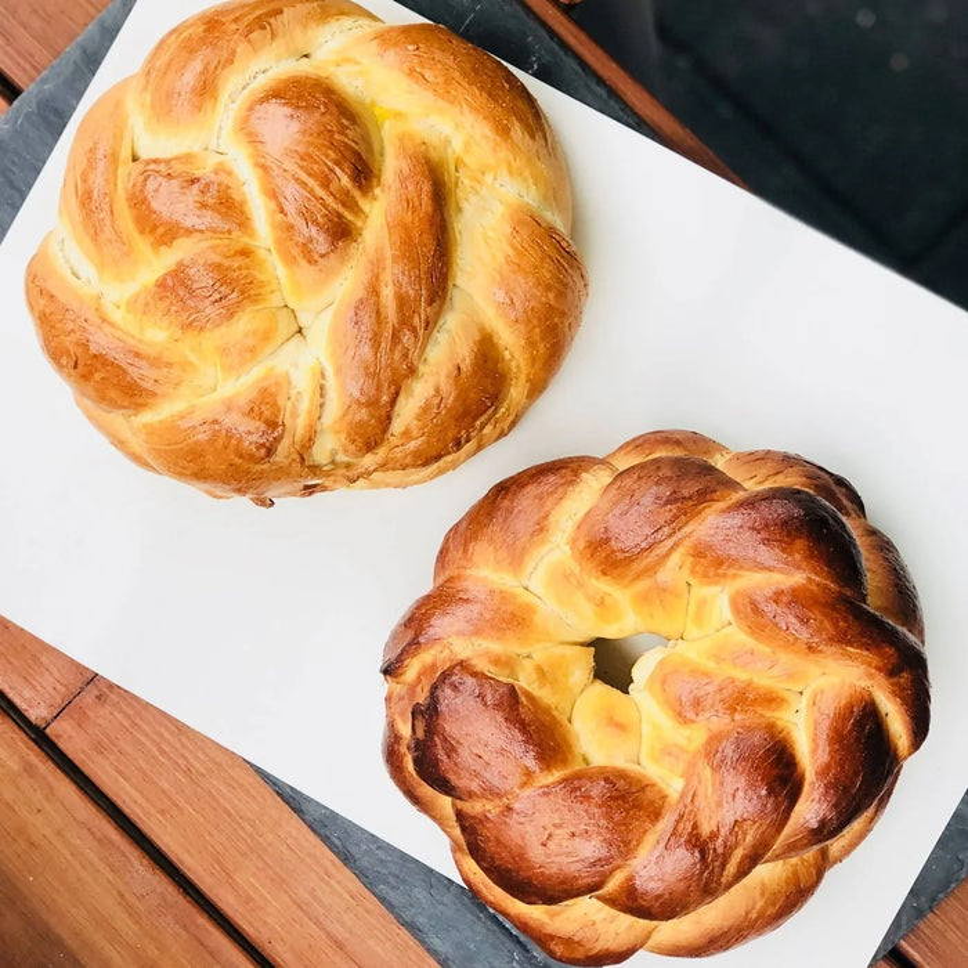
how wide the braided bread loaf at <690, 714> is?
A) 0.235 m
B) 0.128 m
A

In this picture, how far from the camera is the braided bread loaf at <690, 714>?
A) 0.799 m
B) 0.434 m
A

